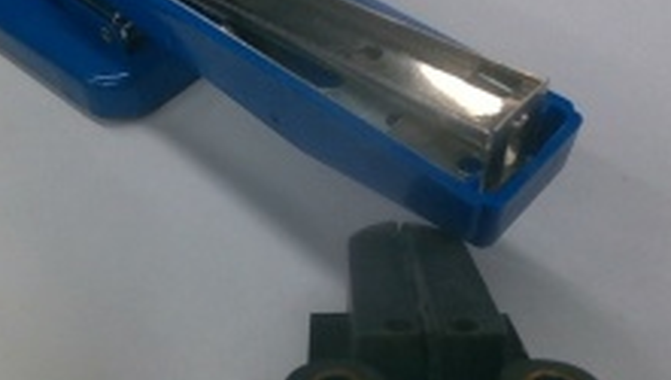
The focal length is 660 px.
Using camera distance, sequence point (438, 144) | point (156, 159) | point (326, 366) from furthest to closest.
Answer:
point (156, 159) > point (438, 144) > point (326, 366)

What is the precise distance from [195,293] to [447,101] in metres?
0.058

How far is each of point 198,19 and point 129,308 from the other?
53 mm

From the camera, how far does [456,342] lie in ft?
0.240

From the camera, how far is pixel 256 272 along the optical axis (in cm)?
12.3

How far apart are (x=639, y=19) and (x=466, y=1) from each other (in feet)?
0.136

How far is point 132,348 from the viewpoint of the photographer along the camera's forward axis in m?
0.114

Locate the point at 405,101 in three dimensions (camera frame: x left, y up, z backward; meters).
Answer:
(-0.010, 0.013, -0.096)

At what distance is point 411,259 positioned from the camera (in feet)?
0.296

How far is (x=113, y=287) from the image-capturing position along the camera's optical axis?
0.122 m

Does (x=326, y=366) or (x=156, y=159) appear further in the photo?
(x=156, y=159)

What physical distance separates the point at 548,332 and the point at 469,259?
3.3cm

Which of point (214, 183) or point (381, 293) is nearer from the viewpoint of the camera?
point (381, 293)

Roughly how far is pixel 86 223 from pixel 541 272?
8.8 cm

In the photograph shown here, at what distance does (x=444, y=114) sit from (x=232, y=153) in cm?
6.0

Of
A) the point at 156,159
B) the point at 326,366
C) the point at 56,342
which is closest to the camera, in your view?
the point at 326,366

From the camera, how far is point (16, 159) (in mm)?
141

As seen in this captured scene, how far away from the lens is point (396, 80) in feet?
0.322

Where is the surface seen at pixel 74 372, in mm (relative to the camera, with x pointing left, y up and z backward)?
(45, -31, -112)

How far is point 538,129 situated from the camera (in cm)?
9.6

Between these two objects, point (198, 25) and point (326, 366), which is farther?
point (198, 25)

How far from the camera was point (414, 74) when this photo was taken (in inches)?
3.86

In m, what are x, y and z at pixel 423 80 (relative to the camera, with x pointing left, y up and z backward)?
(-0.013, 0.016, -0.097)
